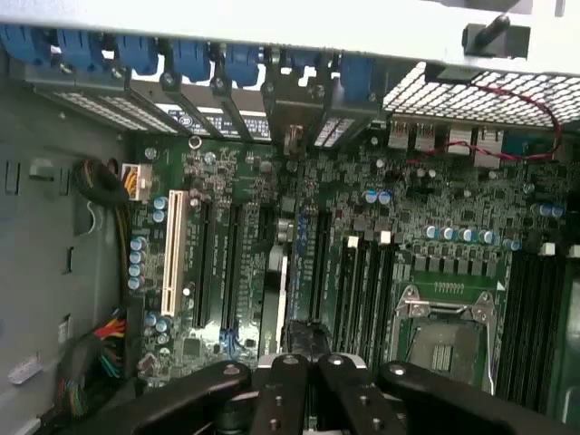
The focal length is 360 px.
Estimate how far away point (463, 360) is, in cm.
25.9
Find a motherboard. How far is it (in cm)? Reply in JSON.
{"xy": [385, 248], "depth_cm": 25.2}
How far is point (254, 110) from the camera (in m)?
0.168
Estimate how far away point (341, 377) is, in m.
0.098
